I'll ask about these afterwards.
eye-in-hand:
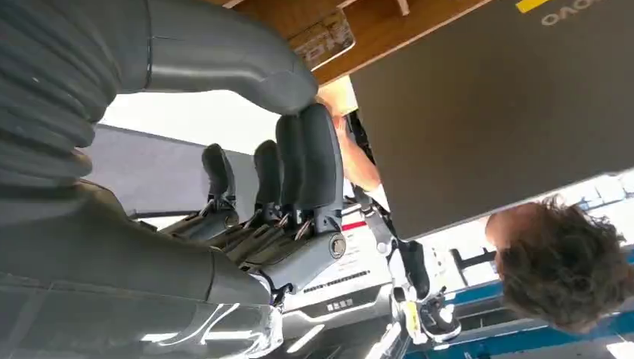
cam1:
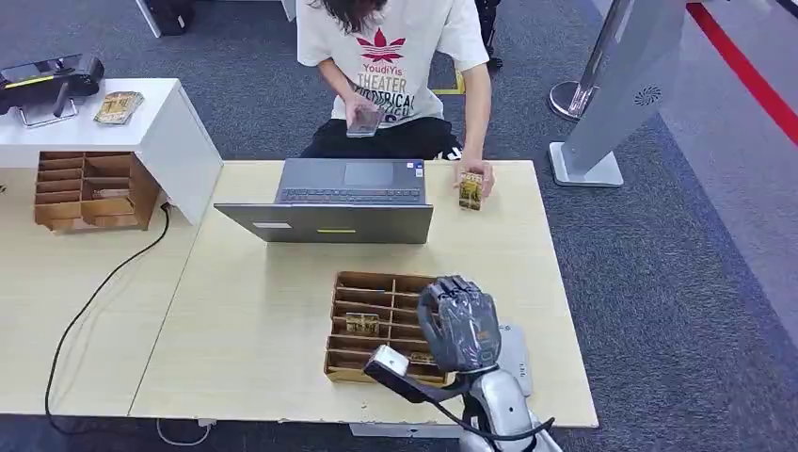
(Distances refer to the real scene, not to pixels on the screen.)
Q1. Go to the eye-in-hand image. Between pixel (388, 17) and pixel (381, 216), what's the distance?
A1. Approx. 176.6 centimetres.

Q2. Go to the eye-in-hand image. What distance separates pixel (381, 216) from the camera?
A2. Approx. 190.0 centimetres.

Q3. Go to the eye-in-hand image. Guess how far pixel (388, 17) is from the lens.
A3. Approx. 19.3 centimetres.

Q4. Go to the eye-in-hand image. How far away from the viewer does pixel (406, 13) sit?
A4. Approx. 18.6 centimetres.

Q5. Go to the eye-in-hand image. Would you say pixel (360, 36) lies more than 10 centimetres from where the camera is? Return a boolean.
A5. True

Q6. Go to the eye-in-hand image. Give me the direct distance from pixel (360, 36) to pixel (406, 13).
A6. Approx. 2.9 centimetres.

